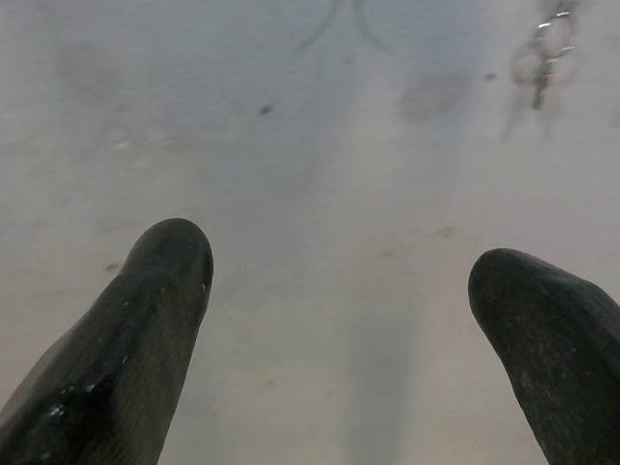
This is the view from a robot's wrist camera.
From the lens, the spot at (610,444) is about 0.060 metres away.
The depth of the spot at (536,118) is 0.472 metres.
Of the spot at (357,45) and the spot at (153,313), the lower depth value goes to the spot at (153,313).
Taking depth into account, the spot at (536,118) and the spot at (153,313) are 0.511 metres apart.
Taking depth into account, the spot at (131,262) and the spot at (386,65) are 0.405 metres apart.
Of the spot at (131,262) and the spot at (520,49), the camera is farther from the spot at (520,49).
The range from the camera to the spot at (386,65) is 0.430 metres.
